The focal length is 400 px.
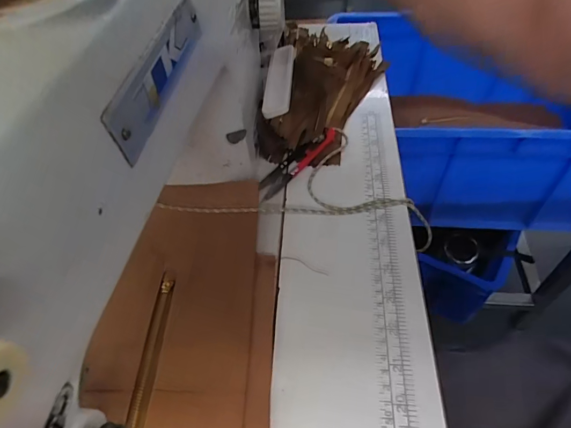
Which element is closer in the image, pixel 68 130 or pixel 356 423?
pixel 68 130

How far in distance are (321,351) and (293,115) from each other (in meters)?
0.252

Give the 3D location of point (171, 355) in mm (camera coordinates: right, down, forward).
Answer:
(-78, 98, 279)

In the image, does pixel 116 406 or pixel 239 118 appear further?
pixel 239 118

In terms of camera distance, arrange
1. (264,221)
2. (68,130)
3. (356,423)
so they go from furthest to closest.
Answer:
(264,221)
(356,423)
(68,130)

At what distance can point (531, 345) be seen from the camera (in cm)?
47.3

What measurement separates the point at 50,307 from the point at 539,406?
0.450 metres

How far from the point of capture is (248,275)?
324 mm

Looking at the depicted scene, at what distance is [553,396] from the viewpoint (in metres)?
0.400

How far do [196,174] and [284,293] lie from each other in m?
0.128

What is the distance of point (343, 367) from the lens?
0.277 metres

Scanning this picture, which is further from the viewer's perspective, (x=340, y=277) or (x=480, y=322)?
(x=480, y=322)

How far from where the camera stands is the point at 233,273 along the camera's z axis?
0.325 metres

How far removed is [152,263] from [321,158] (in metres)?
0.187

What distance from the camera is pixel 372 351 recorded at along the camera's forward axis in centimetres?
28.3

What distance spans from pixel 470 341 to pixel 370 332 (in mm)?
890

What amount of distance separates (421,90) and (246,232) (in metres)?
0.700

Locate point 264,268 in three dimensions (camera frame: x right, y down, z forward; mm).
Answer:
(-17, 45, 329)

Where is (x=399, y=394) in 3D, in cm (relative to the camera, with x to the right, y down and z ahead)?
(7.4, 11.8, 26.4)

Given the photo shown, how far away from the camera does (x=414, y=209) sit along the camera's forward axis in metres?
0.365

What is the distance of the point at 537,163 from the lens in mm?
547

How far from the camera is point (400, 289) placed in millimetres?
313

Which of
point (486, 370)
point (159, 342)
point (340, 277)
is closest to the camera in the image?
point (159, 342)
